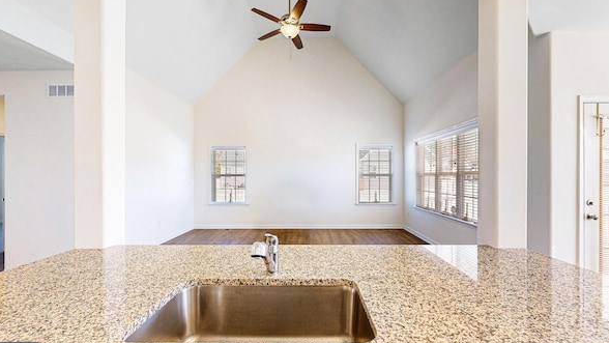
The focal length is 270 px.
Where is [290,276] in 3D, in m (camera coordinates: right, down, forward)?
(-0.05, 0.39, 1.01)

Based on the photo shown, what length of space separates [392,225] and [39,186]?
594 cm

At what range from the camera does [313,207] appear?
19.9 ft

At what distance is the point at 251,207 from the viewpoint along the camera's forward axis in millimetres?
6112

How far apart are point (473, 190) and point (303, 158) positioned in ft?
11.2

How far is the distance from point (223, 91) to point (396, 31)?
3.75 metres

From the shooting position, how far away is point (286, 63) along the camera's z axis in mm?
6016

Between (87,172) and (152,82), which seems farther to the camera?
(152,82)

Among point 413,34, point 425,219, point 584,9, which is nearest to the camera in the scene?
point 584,9

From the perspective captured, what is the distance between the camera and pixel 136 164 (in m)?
4.13

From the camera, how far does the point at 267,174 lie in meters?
6.10

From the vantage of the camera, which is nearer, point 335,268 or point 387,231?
point 335,268

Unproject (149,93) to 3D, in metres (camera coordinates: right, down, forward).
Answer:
(-2.51, -1.26, 4.49)

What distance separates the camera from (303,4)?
10.9 ft

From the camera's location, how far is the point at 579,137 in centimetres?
257

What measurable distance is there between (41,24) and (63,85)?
795mm

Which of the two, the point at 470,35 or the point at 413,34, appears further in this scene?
the point at 413,34

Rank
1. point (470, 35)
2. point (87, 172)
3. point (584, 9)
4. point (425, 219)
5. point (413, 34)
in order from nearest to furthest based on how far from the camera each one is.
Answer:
point (87, 172) < point (584, 9) < point (470, 35) < point (413, 34) < point (425, 219)

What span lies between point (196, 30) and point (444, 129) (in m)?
4.17

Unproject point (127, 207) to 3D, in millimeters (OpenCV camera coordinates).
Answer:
(-2504, 518, 3913)

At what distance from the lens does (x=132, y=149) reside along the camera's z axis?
405 centimetres

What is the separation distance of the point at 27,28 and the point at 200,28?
2.10 meters

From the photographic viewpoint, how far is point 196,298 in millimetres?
974
